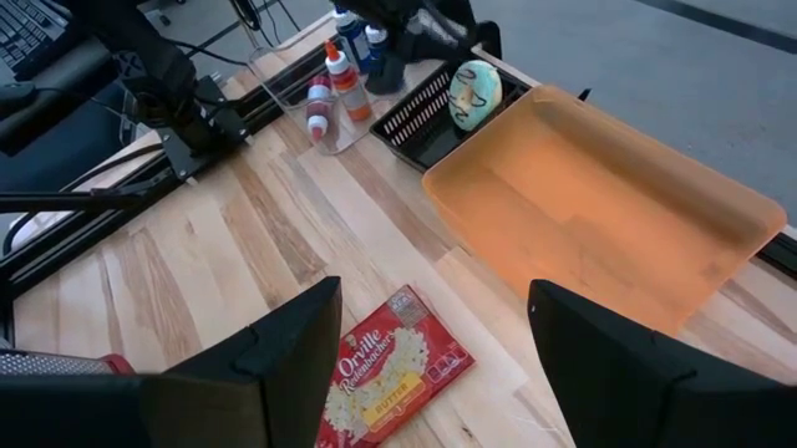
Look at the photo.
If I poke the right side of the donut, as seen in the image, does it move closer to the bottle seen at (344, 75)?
yes
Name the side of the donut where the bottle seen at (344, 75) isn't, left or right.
right
